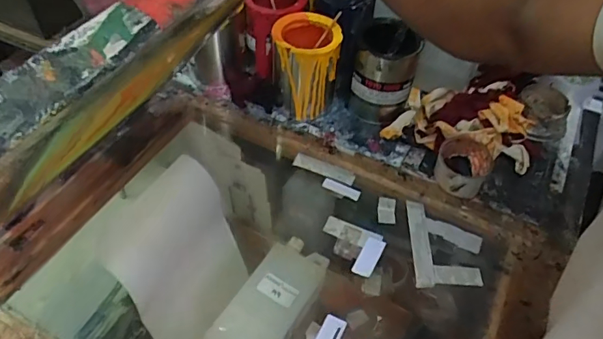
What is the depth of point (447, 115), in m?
0.812
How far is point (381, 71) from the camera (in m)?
0.775
